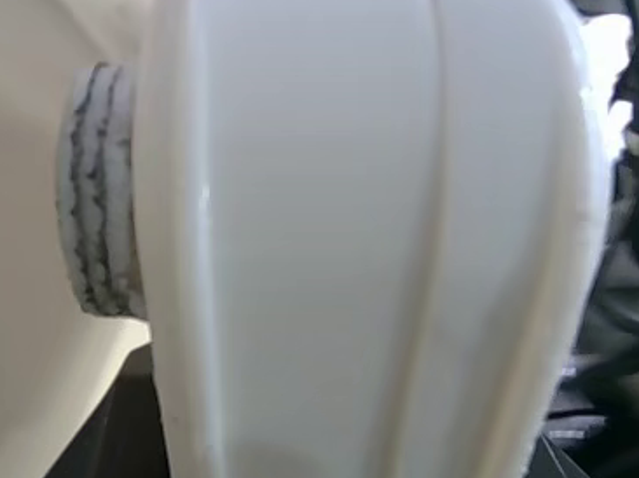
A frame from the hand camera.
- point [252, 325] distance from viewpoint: 55mm
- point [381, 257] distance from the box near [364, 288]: 3mm
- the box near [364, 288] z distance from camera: 56mm
